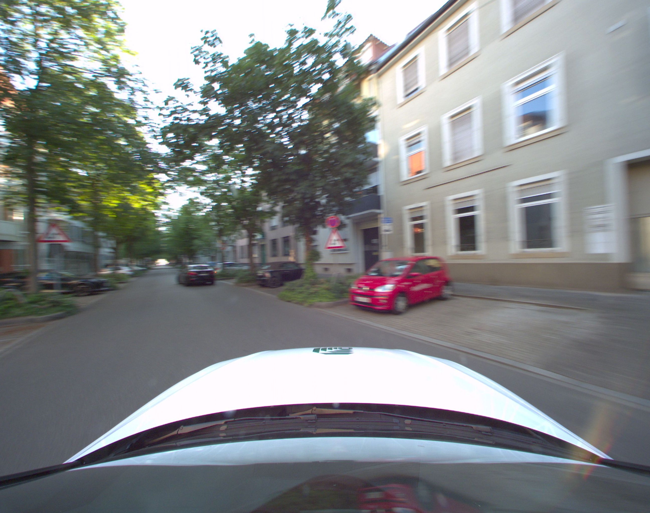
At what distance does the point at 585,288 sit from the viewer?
7.47 metres

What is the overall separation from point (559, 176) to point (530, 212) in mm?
10924

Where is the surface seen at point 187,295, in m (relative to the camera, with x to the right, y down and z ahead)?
(-6.83, 1.93, 11.71)

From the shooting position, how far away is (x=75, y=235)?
28514mm

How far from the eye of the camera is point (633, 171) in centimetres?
707

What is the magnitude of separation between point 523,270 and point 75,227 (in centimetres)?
4190

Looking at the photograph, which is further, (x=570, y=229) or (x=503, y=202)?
(x=503, y=202)

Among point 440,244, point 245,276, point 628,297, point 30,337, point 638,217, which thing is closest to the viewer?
point 30,337

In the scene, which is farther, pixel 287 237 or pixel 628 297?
pixel 287 237

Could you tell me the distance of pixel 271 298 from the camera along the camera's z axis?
10.0 metres

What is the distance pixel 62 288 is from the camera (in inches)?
513

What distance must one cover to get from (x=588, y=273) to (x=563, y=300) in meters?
1.98

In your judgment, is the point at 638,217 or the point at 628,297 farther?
the point at 638,217

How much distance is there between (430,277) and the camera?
728 cm

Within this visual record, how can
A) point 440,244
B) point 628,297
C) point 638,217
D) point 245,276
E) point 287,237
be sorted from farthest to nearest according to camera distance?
point 287,237 → point 245,276 → point 440,244 → point 638,217 → point 628,297

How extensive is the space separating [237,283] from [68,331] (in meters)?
11.3

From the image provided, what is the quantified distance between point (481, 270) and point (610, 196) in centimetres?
414

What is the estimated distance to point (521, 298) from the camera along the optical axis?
23.2 ft

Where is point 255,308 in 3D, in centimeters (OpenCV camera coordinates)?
(-239, 169, 779)

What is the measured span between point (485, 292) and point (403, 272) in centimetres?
358

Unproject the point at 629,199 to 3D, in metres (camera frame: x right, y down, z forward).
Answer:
(8.81, -1.62, 7.15)

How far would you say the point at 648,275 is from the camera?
6888mm

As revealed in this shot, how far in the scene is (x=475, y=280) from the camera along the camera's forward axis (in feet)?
33.2
